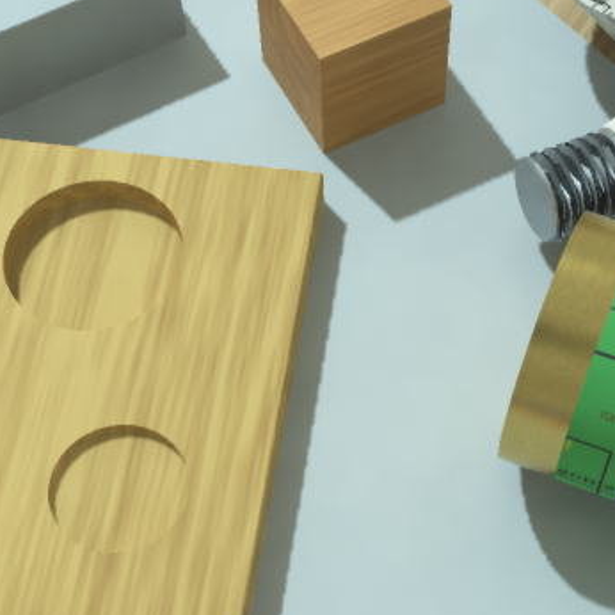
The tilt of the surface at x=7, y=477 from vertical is 90°.
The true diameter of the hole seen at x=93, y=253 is 5.1 centimetres.
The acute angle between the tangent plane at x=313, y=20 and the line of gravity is 90°.
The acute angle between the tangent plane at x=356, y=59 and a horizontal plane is 90°.
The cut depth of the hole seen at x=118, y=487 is 0.3 centimetres.
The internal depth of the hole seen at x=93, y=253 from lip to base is 0.8 centimetres.
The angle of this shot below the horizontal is 58°.
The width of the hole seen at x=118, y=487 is 3.6 centimetres.
